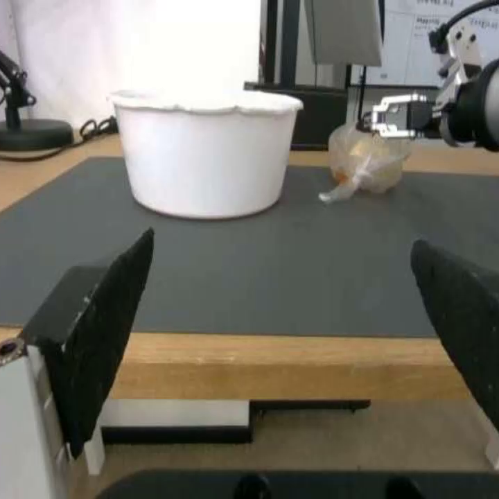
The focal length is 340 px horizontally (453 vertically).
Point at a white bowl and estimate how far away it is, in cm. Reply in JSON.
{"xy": [206, 156], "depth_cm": 34.9}
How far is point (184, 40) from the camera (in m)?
0.76
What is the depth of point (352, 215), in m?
0.42
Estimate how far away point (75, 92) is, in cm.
77.8
